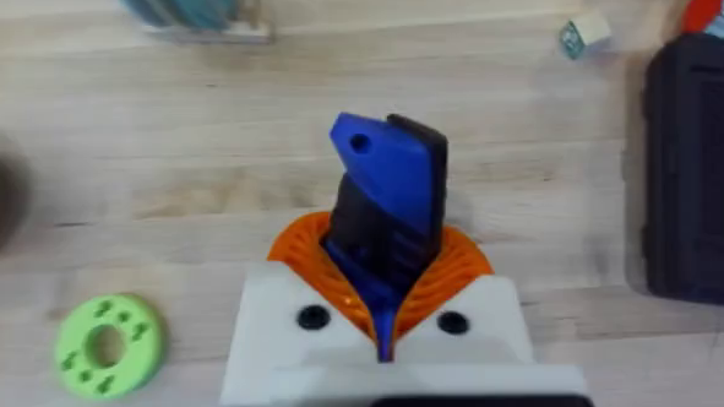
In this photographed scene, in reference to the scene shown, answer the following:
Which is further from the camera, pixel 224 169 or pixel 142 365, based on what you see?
pixel 224 169

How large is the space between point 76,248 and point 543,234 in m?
0.443

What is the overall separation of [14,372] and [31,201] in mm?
157

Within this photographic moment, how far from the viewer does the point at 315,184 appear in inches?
17.25

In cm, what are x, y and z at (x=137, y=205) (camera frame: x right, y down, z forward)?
(-21.7, 0.2, 44.0)

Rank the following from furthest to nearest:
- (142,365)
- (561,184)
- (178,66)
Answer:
(178,66) > (561,184) > (142,365)

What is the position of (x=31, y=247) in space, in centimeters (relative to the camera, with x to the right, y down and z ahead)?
(-31.5, 4.2, 43.5)

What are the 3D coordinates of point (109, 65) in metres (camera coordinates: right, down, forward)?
(-0.262, -0.144, 0.471)

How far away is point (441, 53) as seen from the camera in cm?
46.1

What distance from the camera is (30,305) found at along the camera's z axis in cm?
42.4

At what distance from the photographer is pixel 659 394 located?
387 millimetres

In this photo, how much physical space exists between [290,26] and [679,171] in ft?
1.284

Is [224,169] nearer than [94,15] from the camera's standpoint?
Yes

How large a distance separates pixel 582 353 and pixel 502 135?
0.705 ft

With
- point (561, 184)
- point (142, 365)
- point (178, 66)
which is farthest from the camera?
point (178, 66)

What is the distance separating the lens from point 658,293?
0.388m

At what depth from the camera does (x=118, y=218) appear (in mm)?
438

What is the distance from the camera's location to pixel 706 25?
42.7 cm

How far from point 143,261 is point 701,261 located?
483mm

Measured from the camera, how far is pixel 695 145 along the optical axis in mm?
374

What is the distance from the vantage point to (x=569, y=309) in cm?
40.5

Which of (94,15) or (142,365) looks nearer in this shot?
(142,365)

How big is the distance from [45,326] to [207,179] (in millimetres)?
197
